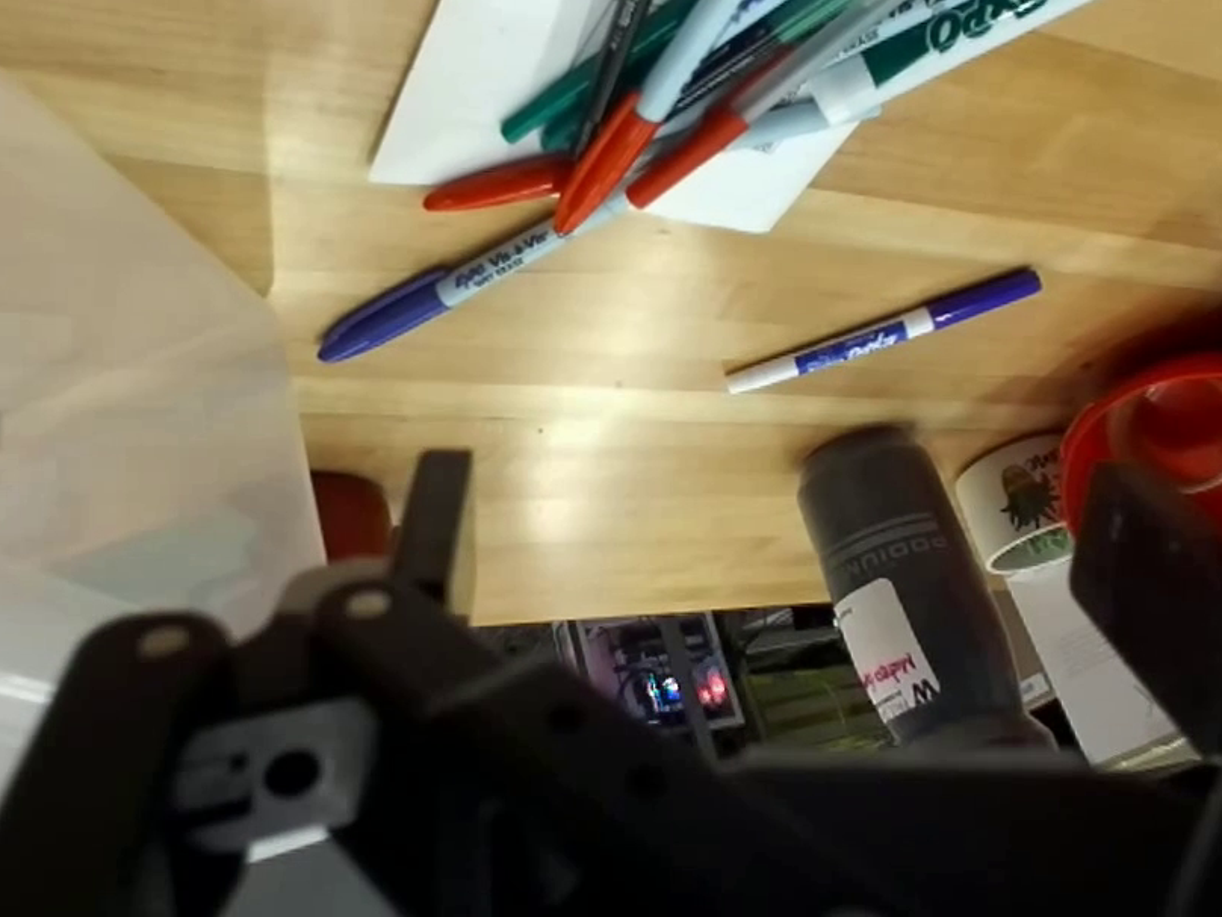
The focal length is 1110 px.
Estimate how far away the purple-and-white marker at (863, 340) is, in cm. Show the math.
Physical span ~ 14.1 cm
Edge pixels: (727, 389), (1038, 278)
Apparent span = sqrt((1038 - 727)**2 + (389 - 278)**2) = 330 px
Distance from the camera = focal length * physical span / apparent span = 1110 * 14.1 / 330 = 47.4 cm
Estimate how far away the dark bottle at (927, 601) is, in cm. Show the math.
Physical span ~ 7.7 cm
Edge pixels: (843, 637), (985, 577)
Apparent span = sqrt((985 - 843)**2 + (637 - 577)**2) = 154 px
Distance from the camera = focal length * physical span / apparent span = 1110 * 7.7 / 154 = 55.5 cm
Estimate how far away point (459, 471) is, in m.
0.146
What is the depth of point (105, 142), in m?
0.296
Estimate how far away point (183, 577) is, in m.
0.253
